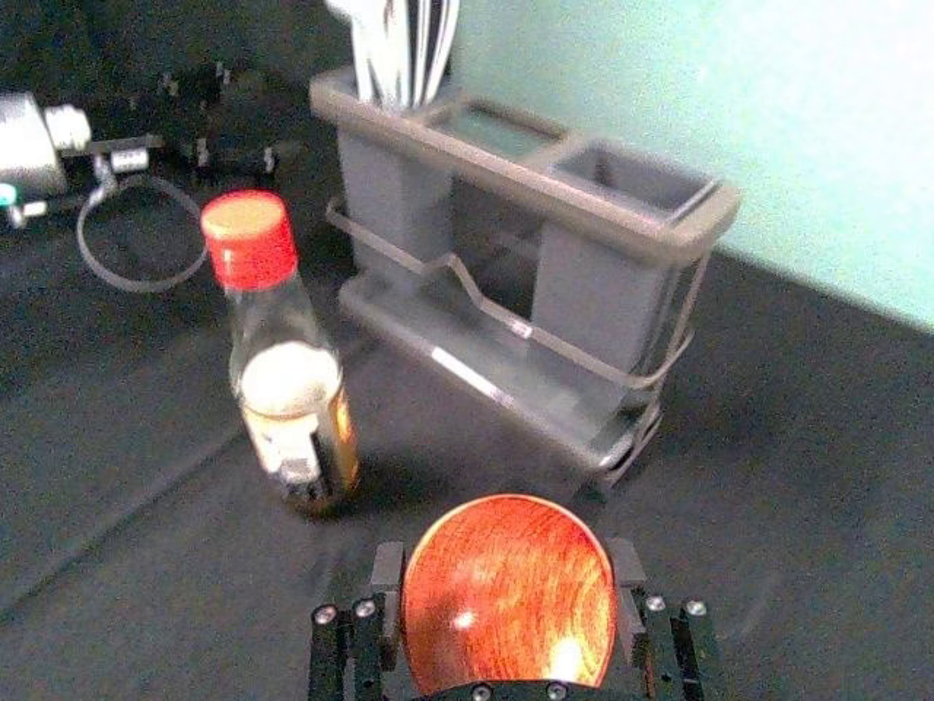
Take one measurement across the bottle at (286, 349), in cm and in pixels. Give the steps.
Physical span ≈ 4.2 cm
Endpoints: (229, 368), (326, 336)
Span in pixels = √((326 - 229)² + (368 - 336)²) = 102 px
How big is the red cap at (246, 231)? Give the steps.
Physical span ≈ 3.7 cm
Endpoints: (237, 191), (260, 287)
Span in pixels = √((260 - 237)² + (287 - 191)²) = 99 px
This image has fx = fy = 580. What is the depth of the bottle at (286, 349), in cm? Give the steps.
Depth = focal length × physical span / span in pixels = 580 × 4.2 / 102 = 23.9 cm
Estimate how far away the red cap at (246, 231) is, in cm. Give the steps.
Depth = focal length × physical span / span in pixels = 580 × 3.7 / 99 = 21.7 cm
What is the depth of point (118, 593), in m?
0.28
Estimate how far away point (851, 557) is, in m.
0.31
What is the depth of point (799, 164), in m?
0.70
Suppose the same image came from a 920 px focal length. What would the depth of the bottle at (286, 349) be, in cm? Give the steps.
Depth = focal length × physical span / span in pixels = 920 × 4.2 / 102 = 37.9 cm
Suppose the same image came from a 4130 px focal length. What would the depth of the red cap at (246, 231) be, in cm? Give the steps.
Depth = focal length × physical span / span in pixels = 4130 × 3.7 / 99 = 154.4 cm
